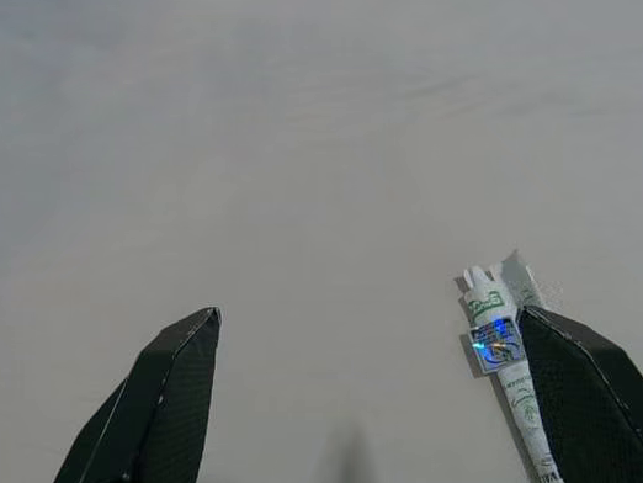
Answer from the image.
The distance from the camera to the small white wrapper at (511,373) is 21.0 cm.
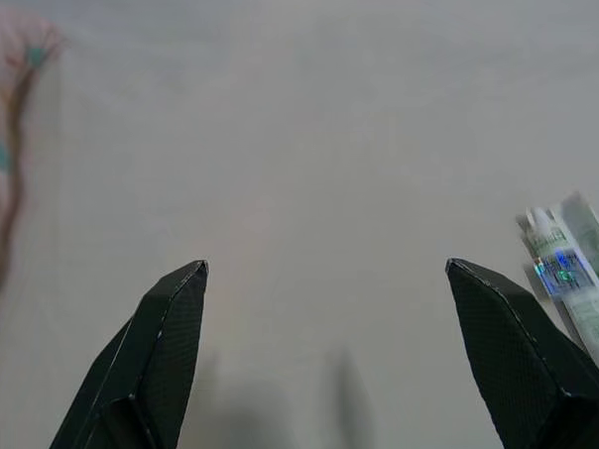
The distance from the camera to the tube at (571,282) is 20.9 cm.
